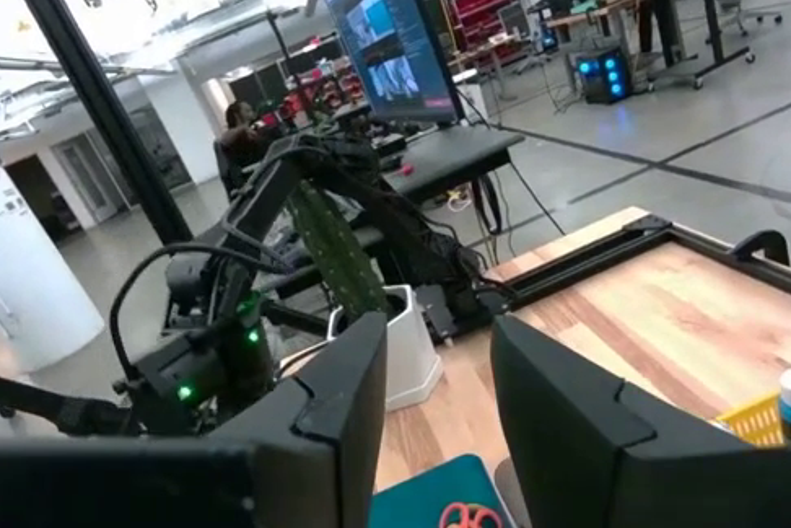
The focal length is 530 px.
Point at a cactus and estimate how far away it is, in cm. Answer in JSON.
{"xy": [327, 235], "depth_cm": 70.5}
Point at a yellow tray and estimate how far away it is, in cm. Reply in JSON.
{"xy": [754, 421], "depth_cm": 48.2}
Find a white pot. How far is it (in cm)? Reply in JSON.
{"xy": [414, 360], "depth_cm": 74.9}
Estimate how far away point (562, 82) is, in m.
6.159
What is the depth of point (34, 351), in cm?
394.6
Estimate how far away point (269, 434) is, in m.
0.060
